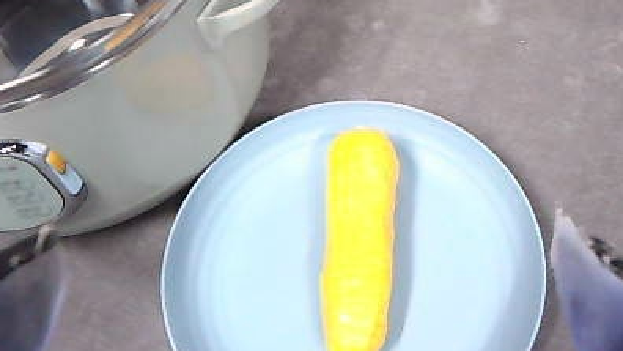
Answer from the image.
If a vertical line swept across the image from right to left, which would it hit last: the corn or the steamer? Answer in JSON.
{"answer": "the steamer"}
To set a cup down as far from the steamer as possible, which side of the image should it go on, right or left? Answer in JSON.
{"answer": "right"}
